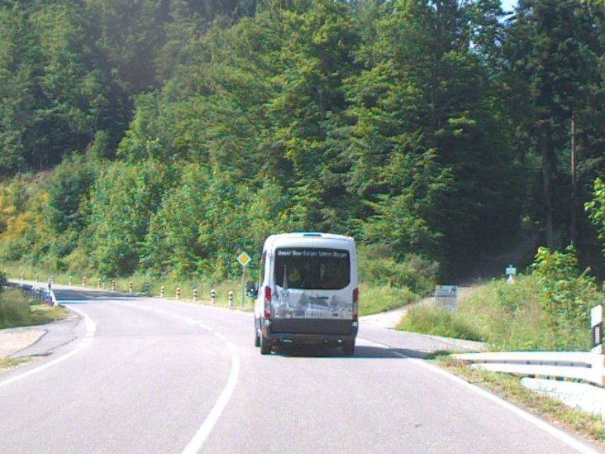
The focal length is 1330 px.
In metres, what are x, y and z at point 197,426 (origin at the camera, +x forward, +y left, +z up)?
(14.08, 1.10, -2.00)

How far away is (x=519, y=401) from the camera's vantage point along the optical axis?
1707 centimetres

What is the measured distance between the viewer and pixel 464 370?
23222 mm

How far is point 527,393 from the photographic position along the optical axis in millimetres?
17714

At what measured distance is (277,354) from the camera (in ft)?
91.3

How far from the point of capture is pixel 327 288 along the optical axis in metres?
27.0

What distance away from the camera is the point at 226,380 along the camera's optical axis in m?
20.5

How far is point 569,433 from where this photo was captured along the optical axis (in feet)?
43.8

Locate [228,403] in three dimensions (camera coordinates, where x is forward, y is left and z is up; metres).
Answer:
(16.87, 0.93, -2.12)

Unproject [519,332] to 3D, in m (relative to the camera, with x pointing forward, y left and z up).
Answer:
(27.79, -4.55, -2.09)

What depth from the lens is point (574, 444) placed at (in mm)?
12564

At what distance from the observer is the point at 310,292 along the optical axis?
88.3 feet

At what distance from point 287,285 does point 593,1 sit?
10095 millimetres
